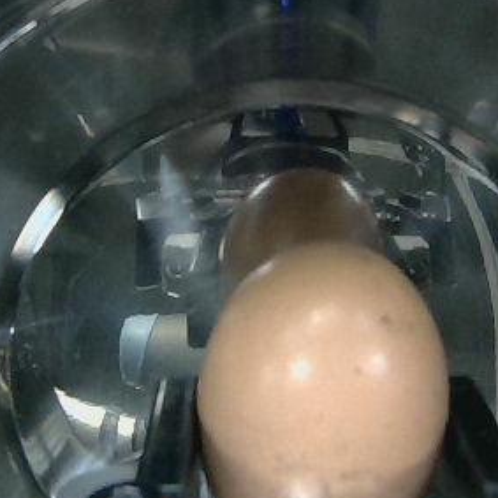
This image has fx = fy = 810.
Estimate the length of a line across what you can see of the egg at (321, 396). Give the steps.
Actual size: about 3.8 cm
Opposite edges: (197, 396), (447, 396)
Size in the image = 447 - 197 = 250 px
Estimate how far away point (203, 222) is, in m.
0.188
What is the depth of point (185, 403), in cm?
14.4
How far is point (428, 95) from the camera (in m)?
0.179
